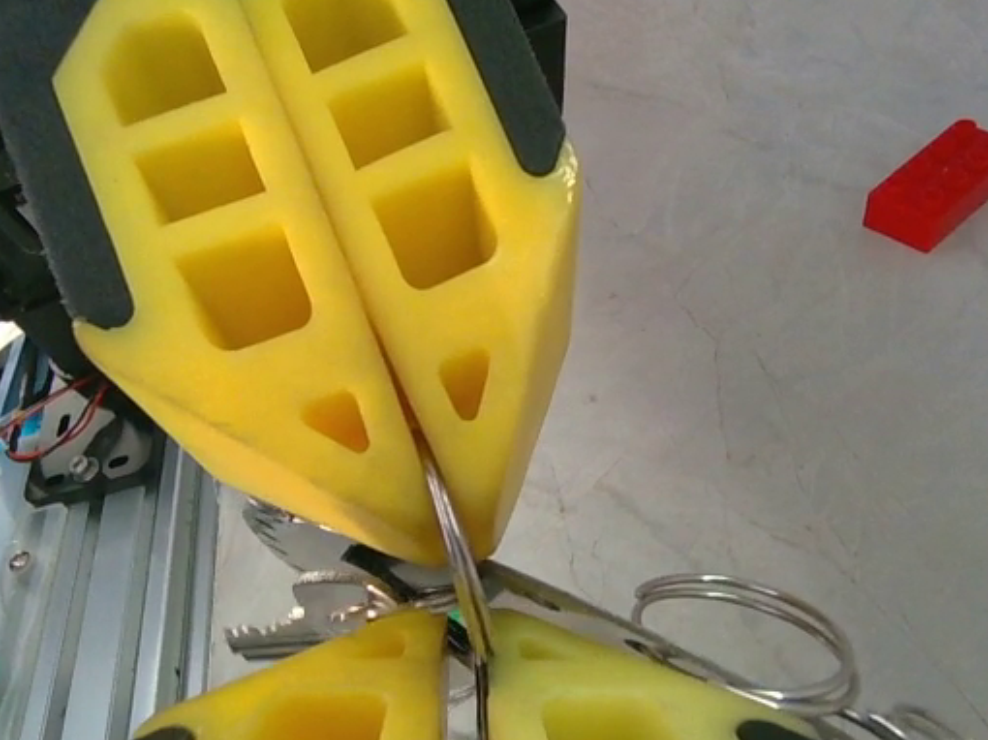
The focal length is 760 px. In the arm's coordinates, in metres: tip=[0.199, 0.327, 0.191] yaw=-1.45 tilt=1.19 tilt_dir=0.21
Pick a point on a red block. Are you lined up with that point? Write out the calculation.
Red block: pixel (969, 163)
Going straight down, the gripper lands at: (462, 648)
Error right in the image ≈ 0.198 m
Error up in the image ≈ 0.249 m
Image right, in the arm's axes = (cos(yaw), sin(yaw)) = (cos(-1.45), sin(-1.45)) = (0.121, -0.993)
Image up, in the arm's axes = (-sin(yaw), cos(yaw)) = (0.993, 0.121)
Move = error right × image right + error up × image up = 0.198 × (0.121, -0.993) + 0.249 × (0.993, 0.121) = (0.271, -0.166) m
Goal = tip + move = (0.199, 0.327) + (0.271, -0.166) = (0.470, 0.161) m
Distance to move = √(0.271² + (-0.166)²) = 0.318 m
Lined up (within 0.02 m)? 0.318 ≥ 0.02, so no
